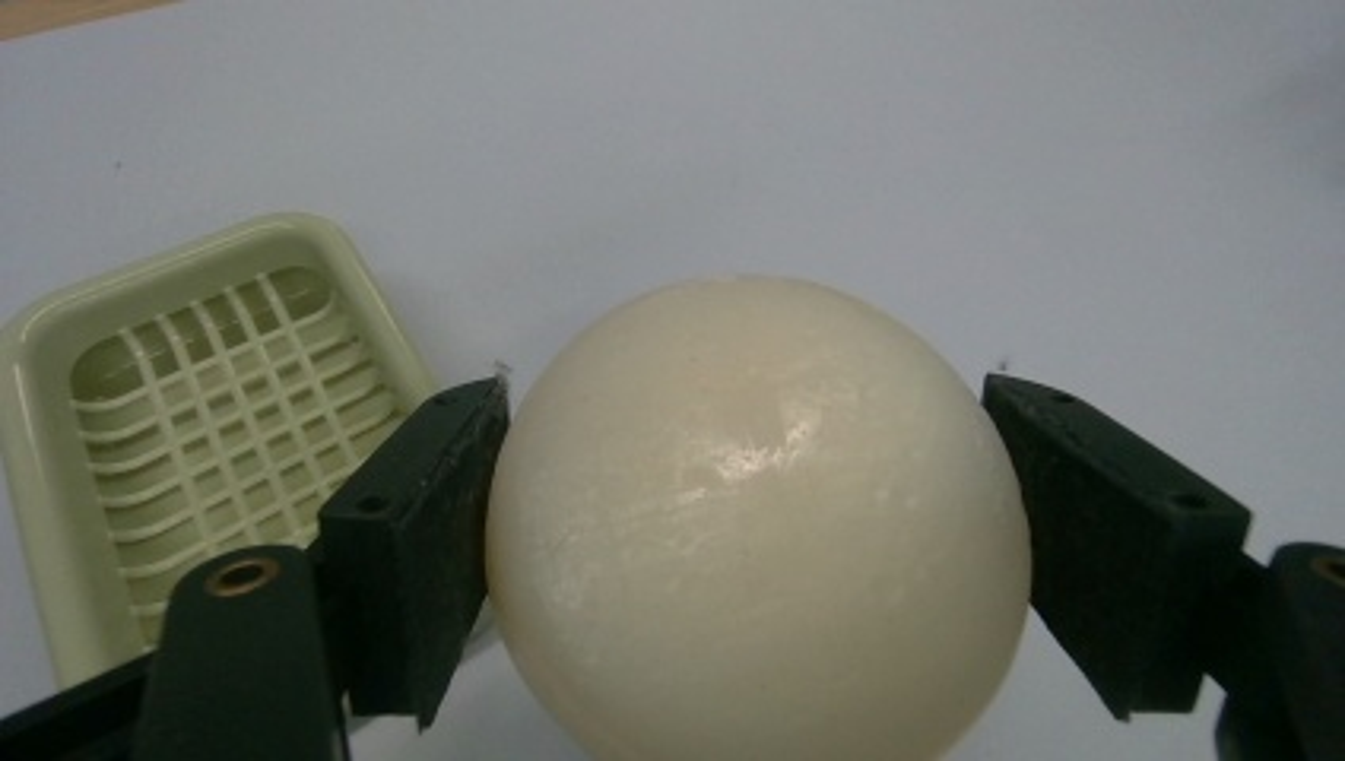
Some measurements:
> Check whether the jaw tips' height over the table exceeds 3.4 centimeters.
yes
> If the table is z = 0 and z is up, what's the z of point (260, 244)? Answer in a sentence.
Its height is 2.9 centimeters.
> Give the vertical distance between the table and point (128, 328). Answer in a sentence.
It's 2.1 centimeters up.
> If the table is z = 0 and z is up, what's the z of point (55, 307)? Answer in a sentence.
Its height is 3.1 centimeters.
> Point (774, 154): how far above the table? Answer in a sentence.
Its height is 0.0 centimeters.
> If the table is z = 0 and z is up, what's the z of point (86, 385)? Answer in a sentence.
Its height is 1.6 centimeters.
